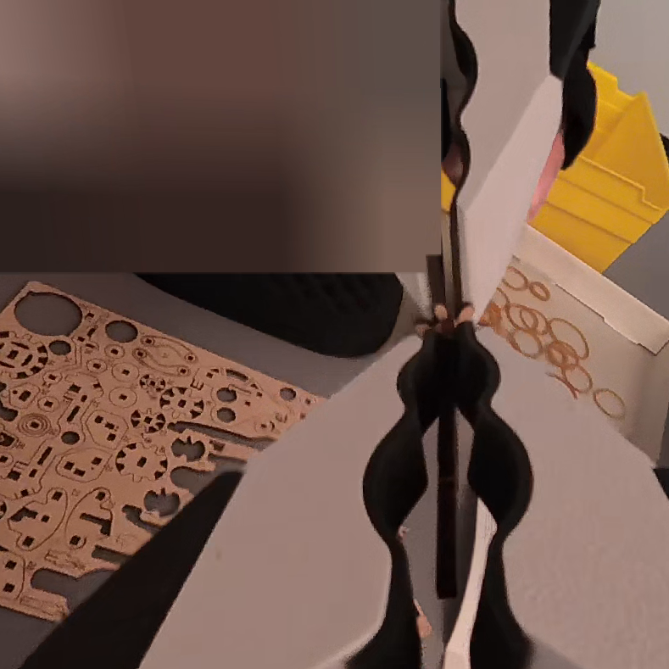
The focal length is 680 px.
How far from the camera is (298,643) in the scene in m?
0.07

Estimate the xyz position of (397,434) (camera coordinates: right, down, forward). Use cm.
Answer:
(1.0, 1.6, 10.2)

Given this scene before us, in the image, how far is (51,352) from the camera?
1.250ft

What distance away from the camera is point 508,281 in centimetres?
56.0

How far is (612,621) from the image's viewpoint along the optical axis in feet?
0.22

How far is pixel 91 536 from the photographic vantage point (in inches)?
12.72

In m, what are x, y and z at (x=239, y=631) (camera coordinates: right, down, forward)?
(-0.009, 0.032, 0.072)

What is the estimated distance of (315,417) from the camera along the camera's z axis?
10.7 cm

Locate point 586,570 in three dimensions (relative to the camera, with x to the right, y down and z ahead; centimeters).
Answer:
(2.9, 2.7, 7.3)

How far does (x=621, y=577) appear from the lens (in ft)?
0.23

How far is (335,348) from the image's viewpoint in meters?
0.44

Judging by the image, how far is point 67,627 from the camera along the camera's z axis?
7.7cm
